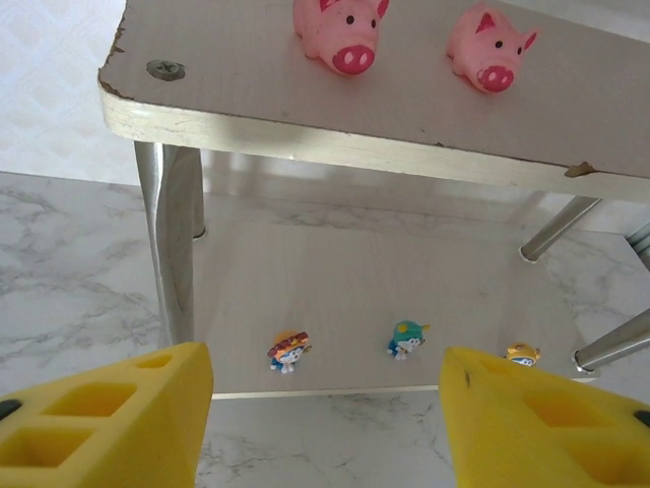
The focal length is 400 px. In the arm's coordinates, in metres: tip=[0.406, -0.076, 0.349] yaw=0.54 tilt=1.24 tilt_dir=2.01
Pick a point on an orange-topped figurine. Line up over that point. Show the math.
Orange-topped figurine: at (523, 353)
Going straight down, the gripper lands: below the picture
Offset right in the picture ≈ 0.276 m
Offset up in the picture ≈ 0.143 m
Picture right, in the arm's axes = (cos(yaw), sin(yaw)) = (cos(0.54), sin(0.54)) = (0.858, 0.514)
Picture up, in the arm's axes = (-sin(yaw), cos(yaw)) = (-0.514, 0.858)
Move = offset right · picture right + offset up · picture up = 0.276 · (0.858, 0.514) + 0.143 · (-0.514, 0.858) = (0.163, 0.265) m
New position = tip + move = (0.406, -0.076) + (0.163, 0.265) = (0.569, 0.189) m
Length of the move = √(0.163² + 0.265²) = 0.311 m
Lined up before moving (within 0.02 m)? 0.311 ≥ 0.02, so no
